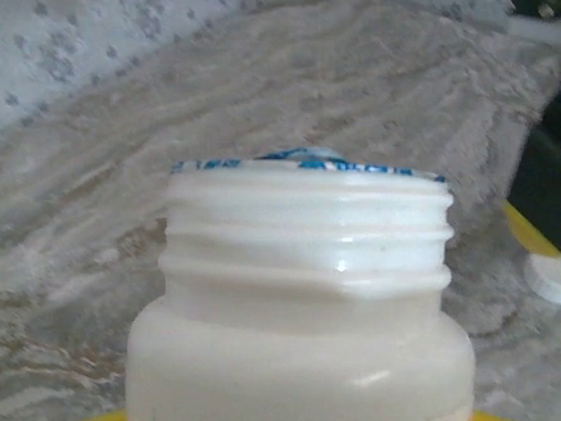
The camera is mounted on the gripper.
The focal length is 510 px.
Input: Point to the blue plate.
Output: no blue plate in view
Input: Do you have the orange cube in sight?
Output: no
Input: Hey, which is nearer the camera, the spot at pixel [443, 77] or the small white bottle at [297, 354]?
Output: small white bottle at [297, 354]
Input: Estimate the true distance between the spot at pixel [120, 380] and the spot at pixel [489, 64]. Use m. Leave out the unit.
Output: 0.469
